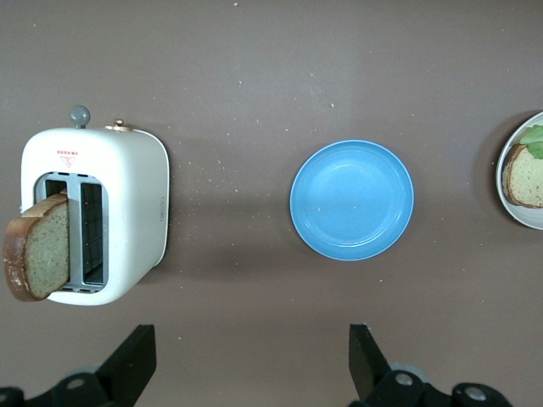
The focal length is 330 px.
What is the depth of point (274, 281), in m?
0.58
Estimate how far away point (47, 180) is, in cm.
38.7
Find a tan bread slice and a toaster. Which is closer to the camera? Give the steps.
Tan bread slice: pixel (36, 243), depth ≈ 34.3 cm
Toaster: pixel (112, 169), depth ≈ 38.1 cm
Comparison: 34.3 < 38.1
Answer: tan bread slice
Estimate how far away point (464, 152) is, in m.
0.54
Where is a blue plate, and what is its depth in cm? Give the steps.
Position in the image: (351, 194)
Endpoints: (290, 200), (413, 200)
Size in the image = 413 - 290 = 123 px
Physical size ≈ 19.9 cm
Depth = focal length · physical size / size in the image = 330 · 19.9 / 123 = 53.4 cm
